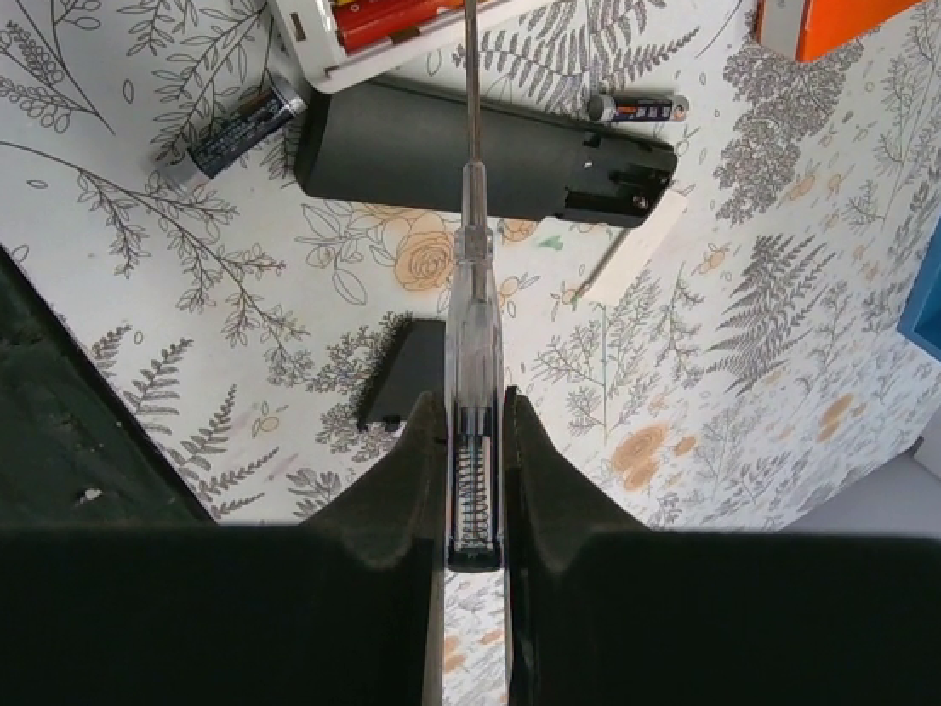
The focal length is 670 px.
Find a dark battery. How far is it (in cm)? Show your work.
Position in the image: (276, 106)
Endpoints: (199, 169), (294, 89)
Size in the image = sqrt((294 - 199)^2 + (169 - 89)^2) = 124 px
True size ≈ 3.3 cm
Distance from the camera = focal length * true size / size in the image = 670 * 3.3 / 124 = 17.8 cm
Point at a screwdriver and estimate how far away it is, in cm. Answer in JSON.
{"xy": [473, 327], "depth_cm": 13.9}
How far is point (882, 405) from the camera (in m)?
0.663
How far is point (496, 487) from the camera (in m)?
0.111
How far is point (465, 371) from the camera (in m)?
0.136
